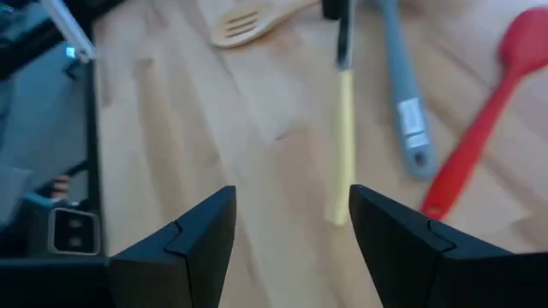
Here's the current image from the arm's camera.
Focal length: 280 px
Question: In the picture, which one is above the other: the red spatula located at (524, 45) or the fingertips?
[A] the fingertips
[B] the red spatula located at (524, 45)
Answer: [B] the red spatula located at (524, 45)

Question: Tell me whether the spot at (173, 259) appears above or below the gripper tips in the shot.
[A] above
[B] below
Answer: [B] below

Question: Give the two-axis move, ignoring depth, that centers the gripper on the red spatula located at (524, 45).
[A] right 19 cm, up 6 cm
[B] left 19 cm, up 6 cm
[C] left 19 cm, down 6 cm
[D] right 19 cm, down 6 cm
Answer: [A] right 19 cm, up 6 cm

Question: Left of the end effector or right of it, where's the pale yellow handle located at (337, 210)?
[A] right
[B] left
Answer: [A] right

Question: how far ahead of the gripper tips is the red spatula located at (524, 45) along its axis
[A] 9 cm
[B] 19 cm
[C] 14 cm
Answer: [C] 14 cm

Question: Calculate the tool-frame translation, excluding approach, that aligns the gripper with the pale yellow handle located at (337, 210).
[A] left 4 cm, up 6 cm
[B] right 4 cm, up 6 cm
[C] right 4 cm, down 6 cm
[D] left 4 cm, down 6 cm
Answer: [C] right 4 cm, down 6 cm

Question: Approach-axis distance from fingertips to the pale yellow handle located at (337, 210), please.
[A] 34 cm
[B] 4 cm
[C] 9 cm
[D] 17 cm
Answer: [C] 9 cm

